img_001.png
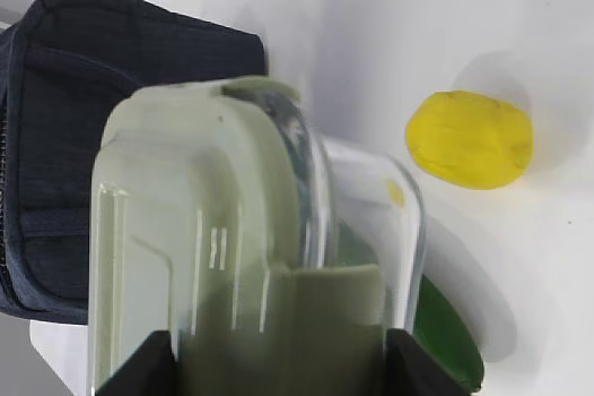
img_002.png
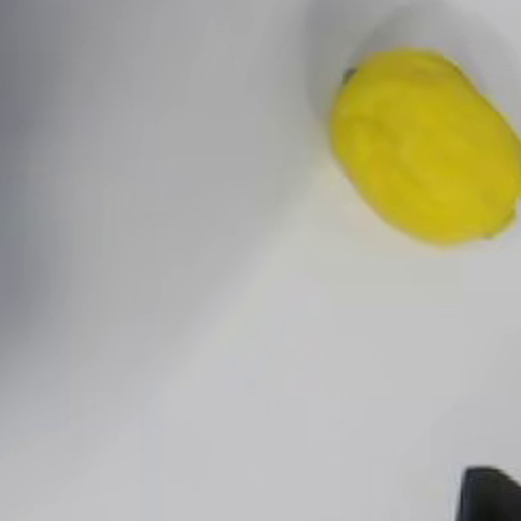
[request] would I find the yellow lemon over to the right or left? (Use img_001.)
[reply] Right
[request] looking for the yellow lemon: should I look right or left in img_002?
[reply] Right
